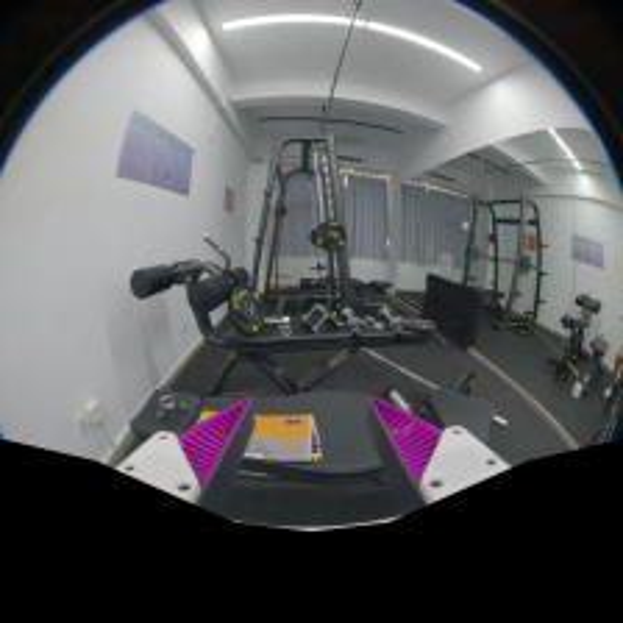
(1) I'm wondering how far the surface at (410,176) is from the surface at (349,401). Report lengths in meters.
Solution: 4.35
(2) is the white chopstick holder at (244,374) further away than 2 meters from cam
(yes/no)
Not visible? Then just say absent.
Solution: absent
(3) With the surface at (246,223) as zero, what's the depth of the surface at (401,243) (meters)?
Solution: 0.98
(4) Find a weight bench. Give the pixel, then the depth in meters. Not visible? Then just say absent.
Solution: (293,340), 1.19 meters
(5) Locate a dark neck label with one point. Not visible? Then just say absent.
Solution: absent
